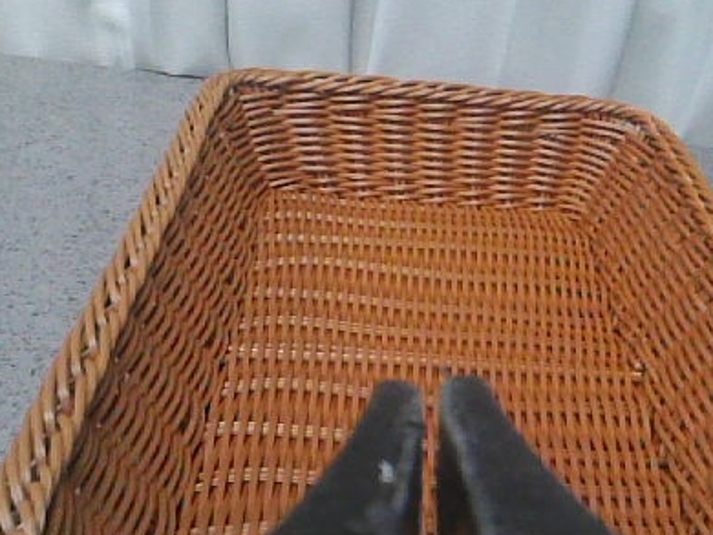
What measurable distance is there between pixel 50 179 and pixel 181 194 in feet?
0.504

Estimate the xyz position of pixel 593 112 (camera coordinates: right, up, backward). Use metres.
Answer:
(0.126, 0.083, -0.469)

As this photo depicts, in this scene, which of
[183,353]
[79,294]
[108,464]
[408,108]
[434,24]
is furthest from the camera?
[434,24]

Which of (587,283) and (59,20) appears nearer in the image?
(587,283)

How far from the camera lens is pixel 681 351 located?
0.352 m

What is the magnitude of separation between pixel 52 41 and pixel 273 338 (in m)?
0.350

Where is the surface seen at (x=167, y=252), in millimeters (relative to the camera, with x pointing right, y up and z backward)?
(-69, 6, -340)

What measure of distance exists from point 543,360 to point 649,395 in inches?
1.77

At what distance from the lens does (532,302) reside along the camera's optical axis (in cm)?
41.0

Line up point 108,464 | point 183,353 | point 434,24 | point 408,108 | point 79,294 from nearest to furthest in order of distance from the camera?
point 108,464 → point 183,353 → point 79,294 → point 408,108 → point 434,24

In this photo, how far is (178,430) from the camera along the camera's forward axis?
1.035 feet

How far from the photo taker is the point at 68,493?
24.4 cm

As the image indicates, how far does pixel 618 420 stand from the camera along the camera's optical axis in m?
0.347

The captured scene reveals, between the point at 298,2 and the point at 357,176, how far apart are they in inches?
6.42

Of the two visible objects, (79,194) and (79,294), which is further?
(79,194)

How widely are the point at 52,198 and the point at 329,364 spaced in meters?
0.195

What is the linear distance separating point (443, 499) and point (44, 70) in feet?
1.887

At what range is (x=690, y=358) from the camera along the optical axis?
345mm

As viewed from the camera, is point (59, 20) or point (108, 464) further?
point (59, 20)

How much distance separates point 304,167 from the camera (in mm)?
478

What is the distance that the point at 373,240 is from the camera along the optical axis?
44.2cm

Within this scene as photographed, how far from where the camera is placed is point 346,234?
0.445 m

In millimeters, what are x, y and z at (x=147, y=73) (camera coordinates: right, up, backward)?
(-141, 131, -620)
